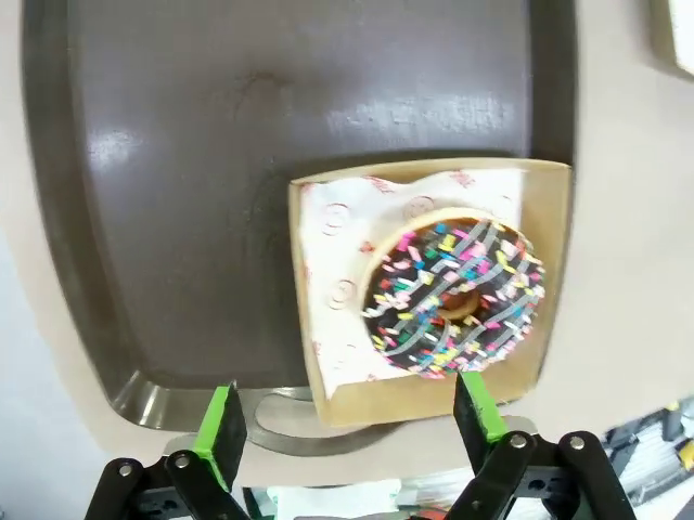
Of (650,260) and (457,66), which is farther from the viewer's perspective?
(650,260)

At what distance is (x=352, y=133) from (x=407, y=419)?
0.531ft

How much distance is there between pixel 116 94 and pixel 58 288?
0.447 feet

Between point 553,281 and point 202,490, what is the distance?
19.2 cm

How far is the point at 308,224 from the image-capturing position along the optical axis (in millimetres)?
172

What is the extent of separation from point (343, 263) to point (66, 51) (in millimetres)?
196

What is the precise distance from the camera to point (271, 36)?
0.538 ft

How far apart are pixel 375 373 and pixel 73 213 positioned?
0.643 feet

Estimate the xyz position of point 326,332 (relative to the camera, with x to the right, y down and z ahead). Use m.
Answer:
(-0.009, 0.033, 0.192)

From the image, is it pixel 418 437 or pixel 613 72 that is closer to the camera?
pixel 613 72

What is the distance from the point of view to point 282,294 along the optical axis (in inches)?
8.63

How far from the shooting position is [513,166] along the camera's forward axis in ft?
0.555

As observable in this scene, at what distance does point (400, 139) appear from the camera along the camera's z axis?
18.7 cm

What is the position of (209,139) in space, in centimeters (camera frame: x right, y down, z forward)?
(-6.9, -6.3, 18.3)

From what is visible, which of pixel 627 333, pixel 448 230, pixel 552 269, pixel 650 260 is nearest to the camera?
pixel 448 230

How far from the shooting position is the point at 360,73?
0.568 feet

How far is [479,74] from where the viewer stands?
6.86 inches

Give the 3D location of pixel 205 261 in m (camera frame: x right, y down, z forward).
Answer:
(-0.078, -0.002, 0.210)

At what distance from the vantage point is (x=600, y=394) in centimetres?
27.9

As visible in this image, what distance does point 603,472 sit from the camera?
7.2 cm

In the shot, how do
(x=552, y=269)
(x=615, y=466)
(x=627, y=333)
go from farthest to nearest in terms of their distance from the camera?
(x=615, y=466)
(x=627, y=333)
(x=552, y=269)

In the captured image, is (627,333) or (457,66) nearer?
(457,66)

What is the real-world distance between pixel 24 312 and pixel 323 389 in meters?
0.231
